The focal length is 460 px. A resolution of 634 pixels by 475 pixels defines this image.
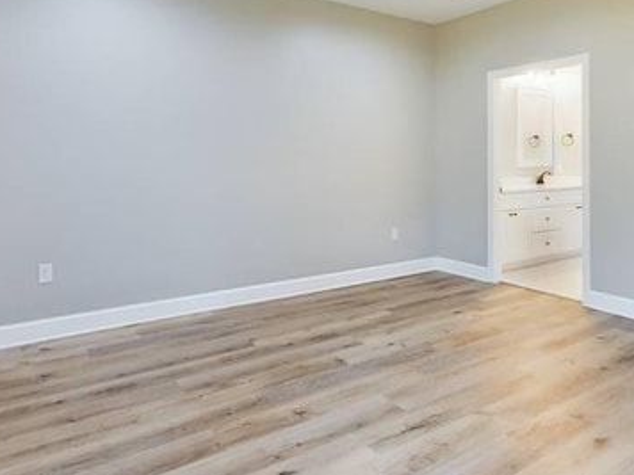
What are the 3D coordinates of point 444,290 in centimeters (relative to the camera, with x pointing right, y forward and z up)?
(115, 443, -45)

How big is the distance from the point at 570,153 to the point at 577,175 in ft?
0.98

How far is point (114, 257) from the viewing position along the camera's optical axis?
3317 millimetres

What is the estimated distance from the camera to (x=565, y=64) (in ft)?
12.8

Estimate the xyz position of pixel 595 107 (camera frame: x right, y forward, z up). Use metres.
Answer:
(2.21, 3.71, 1.06)

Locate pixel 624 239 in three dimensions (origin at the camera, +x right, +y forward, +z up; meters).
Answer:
(2.35, 3.72, 0.02)

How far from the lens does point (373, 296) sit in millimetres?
4240

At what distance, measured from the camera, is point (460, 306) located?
3.95 m

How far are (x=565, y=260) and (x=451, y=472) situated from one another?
482cm

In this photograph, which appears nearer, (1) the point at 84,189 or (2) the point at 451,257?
(1) the point at 84,189

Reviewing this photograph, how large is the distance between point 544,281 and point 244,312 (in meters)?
3.03

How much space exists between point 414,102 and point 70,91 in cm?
335

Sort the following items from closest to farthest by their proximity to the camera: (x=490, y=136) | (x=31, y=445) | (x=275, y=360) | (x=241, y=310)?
(x=31, y=445), (x=275, y=360), (x=241, y=310), (x=490, y=136)

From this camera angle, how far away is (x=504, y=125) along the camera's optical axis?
16.2 feet

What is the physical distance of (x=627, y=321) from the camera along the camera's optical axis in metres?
3.67

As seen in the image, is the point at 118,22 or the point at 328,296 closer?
the point at 118,22

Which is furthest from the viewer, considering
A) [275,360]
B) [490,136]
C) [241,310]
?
[490,136]

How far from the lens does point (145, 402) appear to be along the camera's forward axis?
2375 millimetres

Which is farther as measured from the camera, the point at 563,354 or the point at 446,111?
the point at 446,111

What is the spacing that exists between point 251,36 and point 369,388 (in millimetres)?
2848

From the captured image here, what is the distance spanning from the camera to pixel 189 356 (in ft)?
9.55

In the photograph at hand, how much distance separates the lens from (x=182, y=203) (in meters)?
3.55

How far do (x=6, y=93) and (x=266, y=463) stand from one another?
8.74 feet
